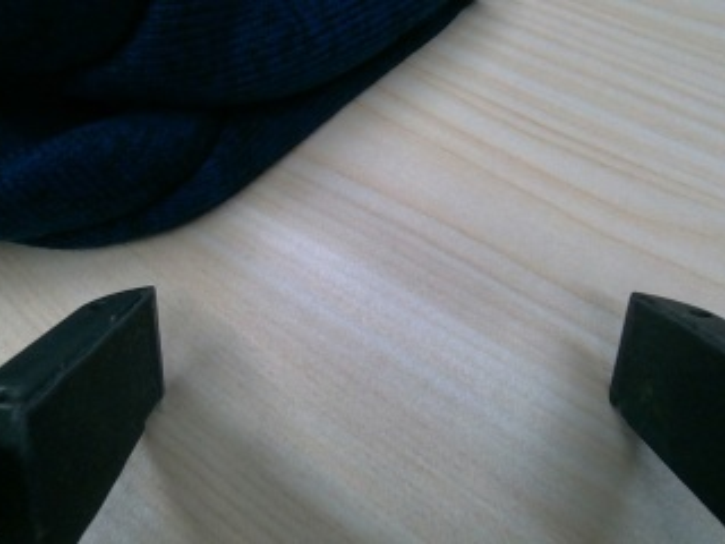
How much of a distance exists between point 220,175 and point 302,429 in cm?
6.3

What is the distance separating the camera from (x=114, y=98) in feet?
0.364

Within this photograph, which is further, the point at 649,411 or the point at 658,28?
the point at 658,28

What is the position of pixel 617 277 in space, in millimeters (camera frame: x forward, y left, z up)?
(115, -58, -1)

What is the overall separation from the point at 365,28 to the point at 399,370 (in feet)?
0.282

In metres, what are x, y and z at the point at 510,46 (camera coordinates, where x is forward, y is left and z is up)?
(0.149, -0.044, 0.067)

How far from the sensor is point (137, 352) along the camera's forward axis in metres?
0.073

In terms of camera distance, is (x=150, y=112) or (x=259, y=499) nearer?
(x=259, y=499)

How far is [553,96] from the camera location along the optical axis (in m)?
0.140

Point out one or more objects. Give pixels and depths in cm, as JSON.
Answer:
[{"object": "pale wooden table", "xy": [560, 193], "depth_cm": 12.5}, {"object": "dark navy knitted garment", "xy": [82, 112], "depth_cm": 11.7}]

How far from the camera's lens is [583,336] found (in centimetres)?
10.8

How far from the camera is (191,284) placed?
0.109 meters

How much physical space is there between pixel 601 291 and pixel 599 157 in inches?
1.53

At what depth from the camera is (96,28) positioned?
0.098 meters

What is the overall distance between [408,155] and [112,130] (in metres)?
0.071

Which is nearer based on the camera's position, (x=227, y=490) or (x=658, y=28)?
(x=227, y=490)

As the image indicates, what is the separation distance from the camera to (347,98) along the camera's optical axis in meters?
0.135

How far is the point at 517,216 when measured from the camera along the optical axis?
4.76 inches
